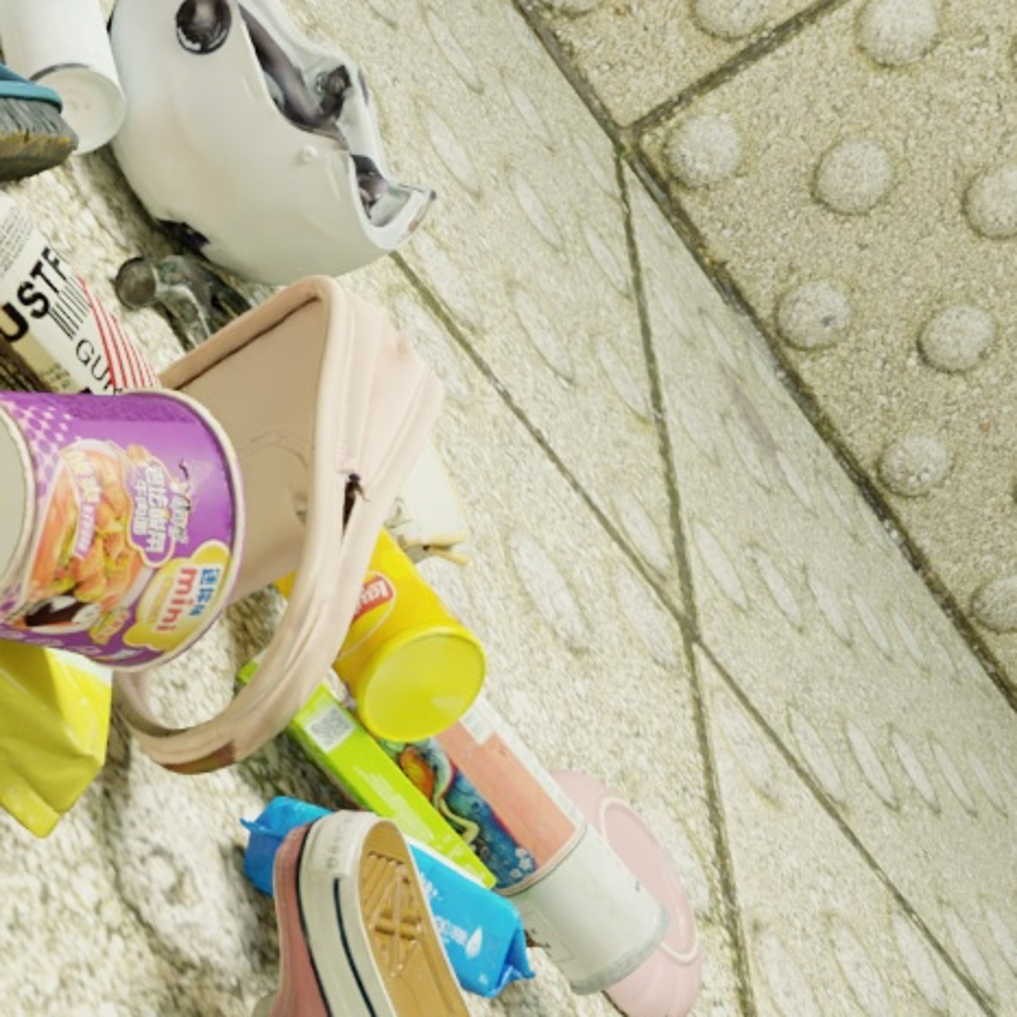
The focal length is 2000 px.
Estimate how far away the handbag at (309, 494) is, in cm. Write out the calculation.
Edges: (348, 286), (146, 755)
Real size across the line of sight ≈ 24.0 cm
Size in the image = √((348 − 146)² + (755 − 286)²) = 511 px
Depth = focal length × real size / size in the image = 2000 × 24.0 / 511 = 93.9 cm
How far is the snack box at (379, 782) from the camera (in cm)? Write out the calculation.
Edges: (324, 681), (491, 887)
Real size across the line of sight ≈ 14.0 cm
Size in the image = √((491 − 324)² + (887 − 681)²) = 265 px
Depth = focal length × real size / size in the image = 2000 × 14.0 / 265 = 105.7 cm
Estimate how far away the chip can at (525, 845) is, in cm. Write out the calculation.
Edges: (437, 732), (638, 970)
Real size across the line of sight ≈ 17.4 cm
Size in the image = √((638 − 437)² + (970 − 732)²) = 312 px
Depth = focal length × real size / size in the image = 2000 × 17.4 / 312 = 111.5 cm
